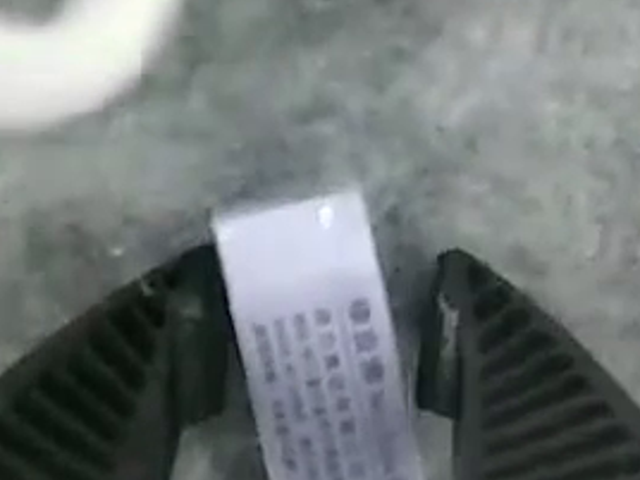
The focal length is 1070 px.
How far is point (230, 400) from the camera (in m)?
0.122
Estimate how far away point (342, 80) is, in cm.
12.1
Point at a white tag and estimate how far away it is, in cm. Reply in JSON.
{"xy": [330, 426], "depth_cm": 11.0}
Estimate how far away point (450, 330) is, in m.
0.111
